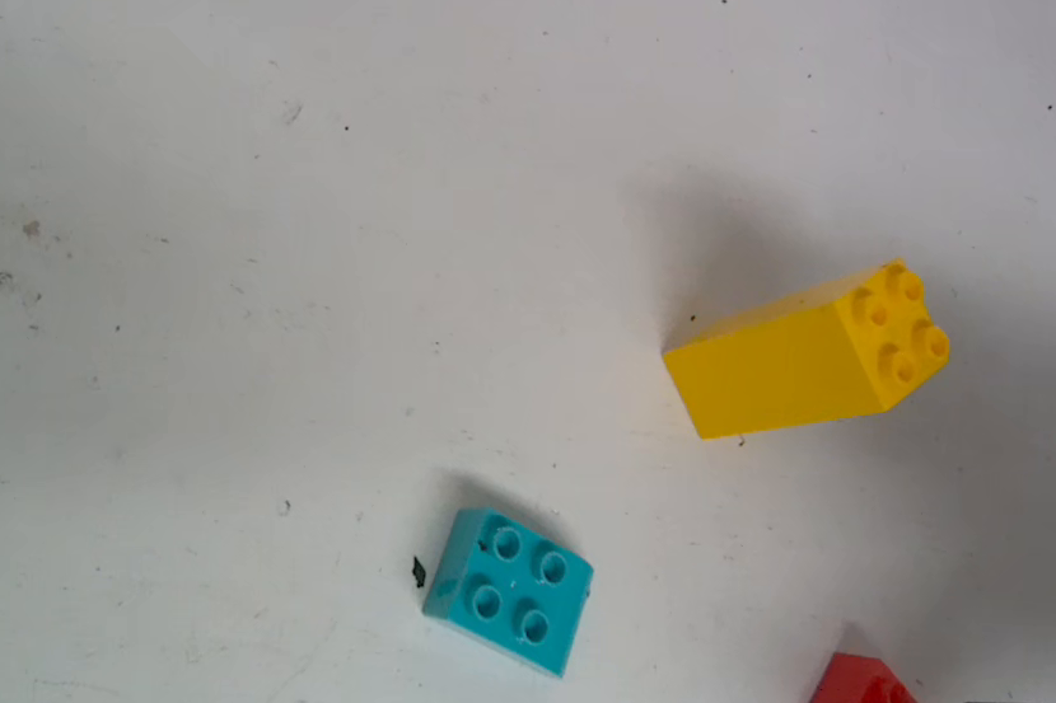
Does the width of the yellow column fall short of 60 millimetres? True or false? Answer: True.
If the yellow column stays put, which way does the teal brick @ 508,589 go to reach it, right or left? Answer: Right.
